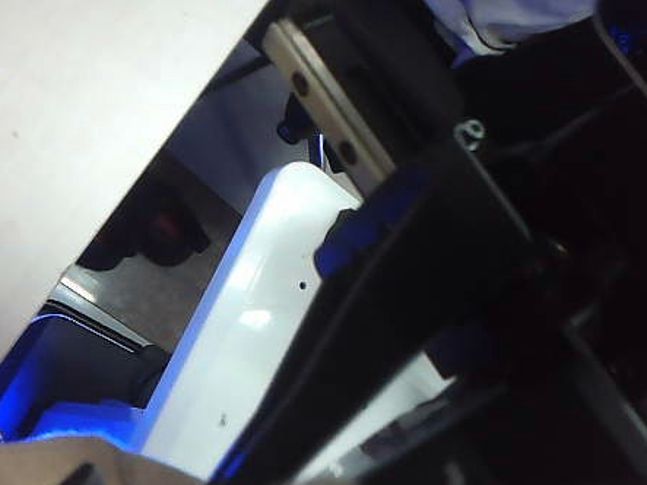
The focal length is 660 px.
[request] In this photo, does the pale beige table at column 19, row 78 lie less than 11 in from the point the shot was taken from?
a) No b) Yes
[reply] a) No
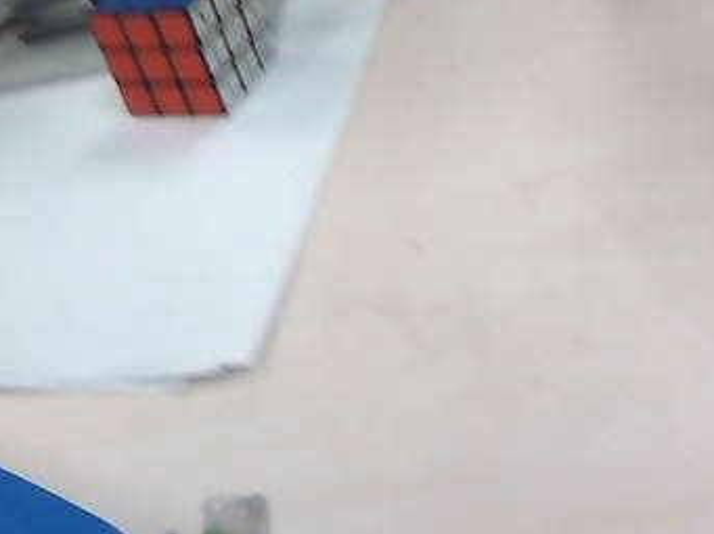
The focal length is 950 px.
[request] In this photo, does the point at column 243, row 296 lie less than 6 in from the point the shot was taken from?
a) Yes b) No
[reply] b) No
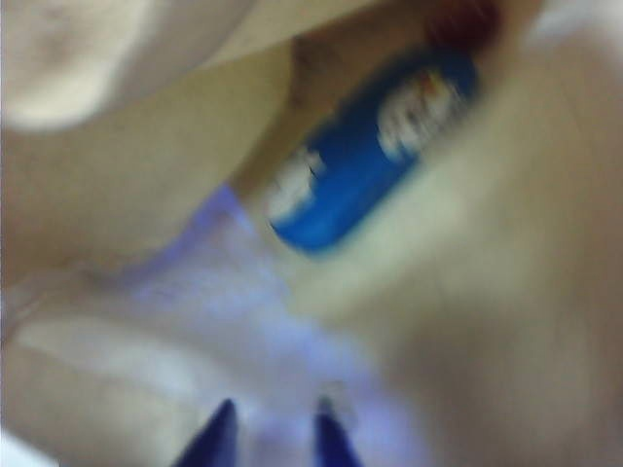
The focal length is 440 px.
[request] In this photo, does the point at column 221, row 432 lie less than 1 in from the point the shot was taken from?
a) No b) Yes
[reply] a) No
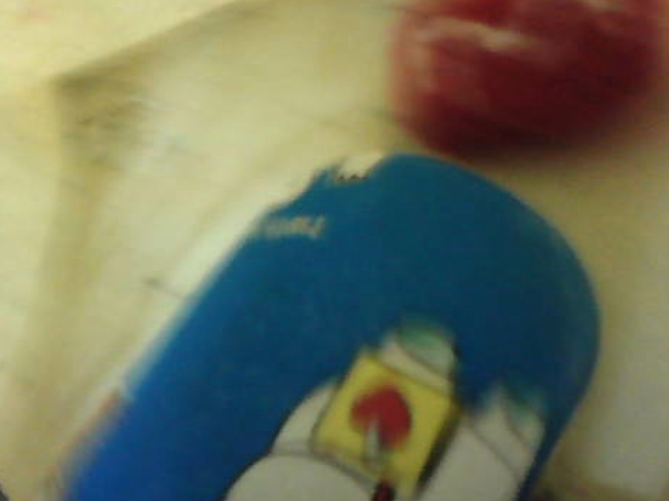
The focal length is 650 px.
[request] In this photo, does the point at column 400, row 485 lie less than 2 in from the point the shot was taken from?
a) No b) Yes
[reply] a) No
